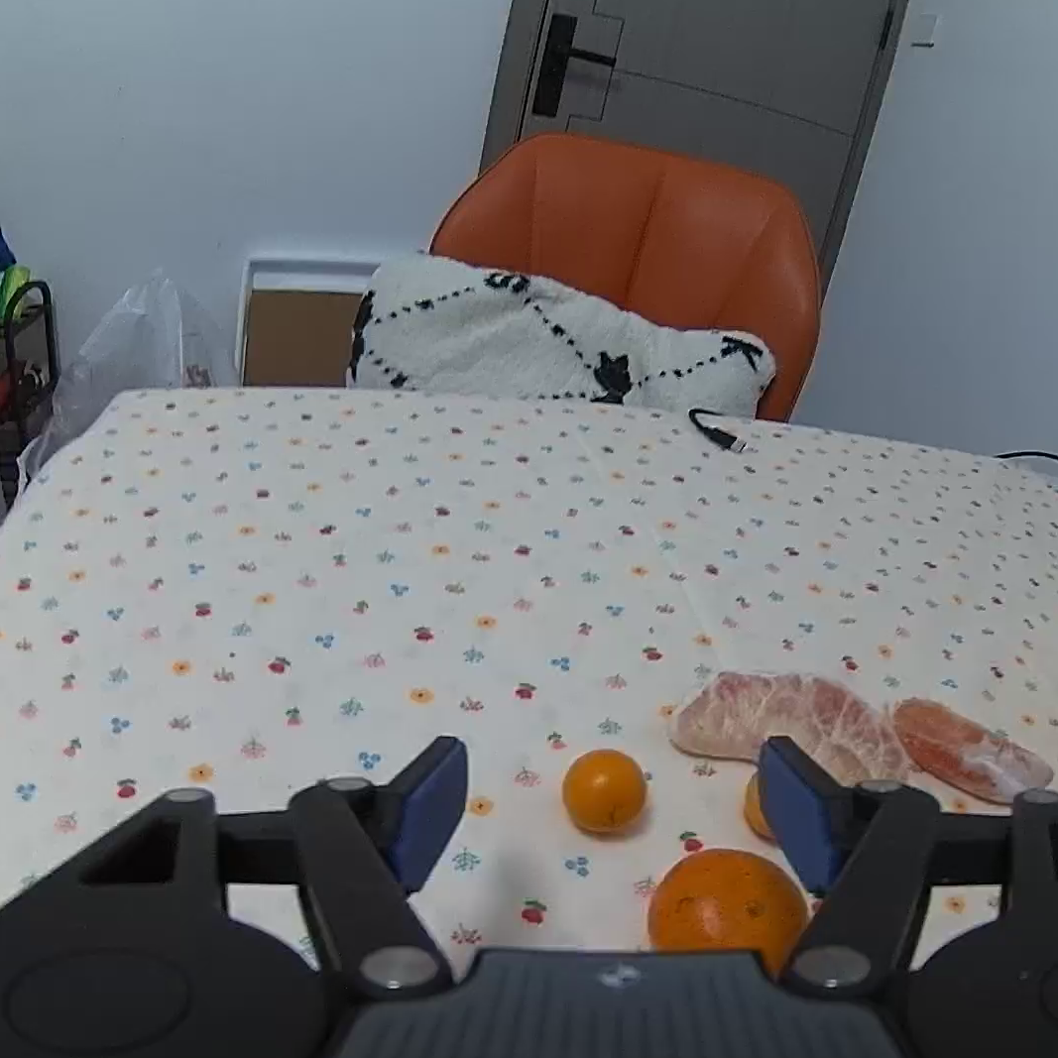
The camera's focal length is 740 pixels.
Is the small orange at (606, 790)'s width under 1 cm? No.
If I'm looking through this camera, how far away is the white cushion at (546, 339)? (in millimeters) 769 mm.
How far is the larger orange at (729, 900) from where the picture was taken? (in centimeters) 16.8 cm.
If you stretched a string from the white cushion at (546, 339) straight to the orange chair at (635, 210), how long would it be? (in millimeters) 238 mm.
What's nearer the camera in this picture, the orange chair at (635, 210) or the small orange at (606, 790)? The small orange.
